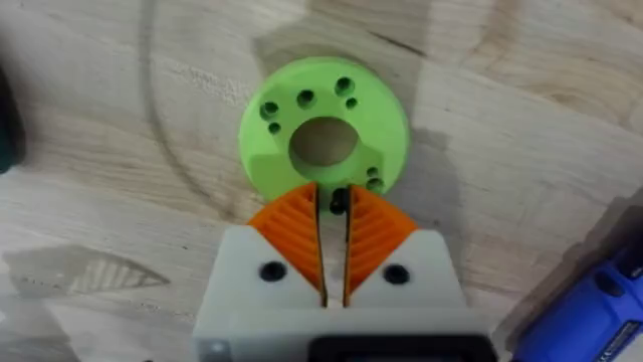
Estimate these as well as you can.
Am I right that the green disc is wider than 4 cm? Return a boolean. True
